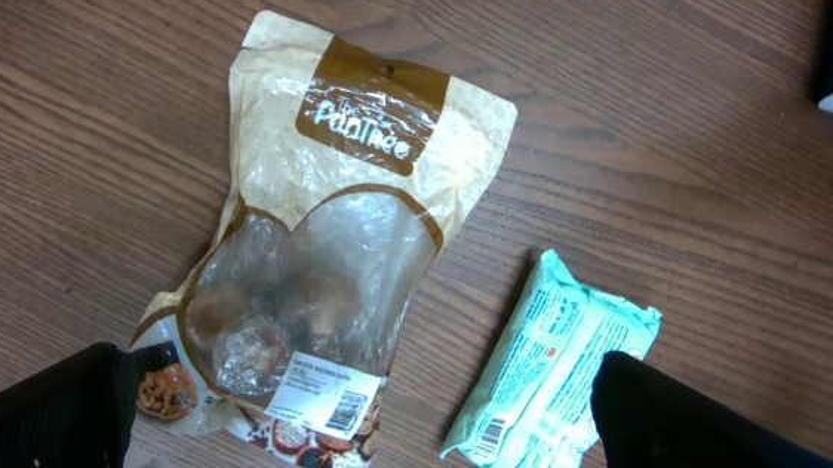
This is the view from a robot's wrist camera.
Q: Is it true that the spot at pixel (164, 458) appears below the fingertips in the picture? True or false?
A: True
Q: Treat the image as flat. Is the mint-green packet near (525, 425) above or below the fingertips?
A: Below
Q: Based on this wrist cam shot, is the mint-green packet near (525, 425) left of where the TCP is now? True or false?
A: False
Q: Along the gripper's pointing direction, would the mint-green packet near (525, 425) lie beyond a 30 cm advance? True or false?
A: False
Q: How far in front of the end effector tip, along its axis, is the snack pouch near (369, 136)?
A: 6.7 in
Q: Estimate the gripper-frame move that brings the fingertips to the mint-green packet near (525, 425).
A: Right: 3.6 in, then down: 6.0 in, then forward: 4.4 in
